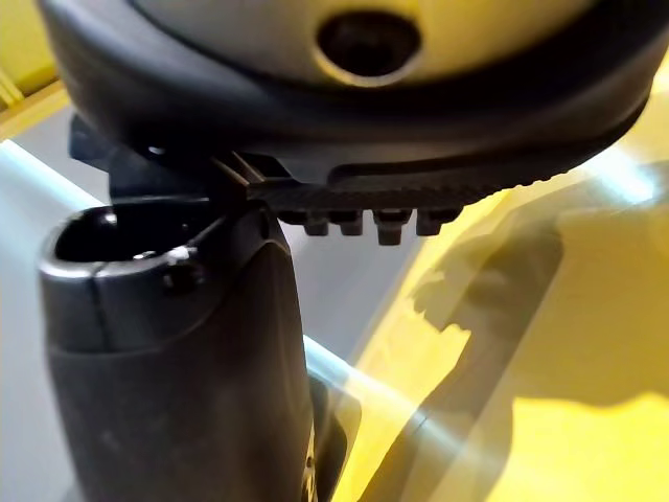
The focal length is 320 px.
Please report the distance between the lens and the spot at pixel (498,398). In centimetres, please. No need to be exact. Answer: 7
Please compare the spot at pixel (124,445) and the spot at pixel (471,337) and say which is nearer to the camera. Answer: spot at pixel (124,445)
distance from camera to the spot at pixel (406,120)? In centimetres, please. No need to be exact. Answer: 4
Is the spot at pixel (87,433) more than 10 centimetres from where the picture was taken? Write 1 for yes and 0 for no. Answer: 0
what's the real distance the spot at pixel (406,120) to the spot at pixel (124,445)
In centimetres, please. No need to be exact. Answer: 6
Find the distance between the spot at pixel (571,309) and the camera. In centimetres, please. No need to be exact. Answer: 7
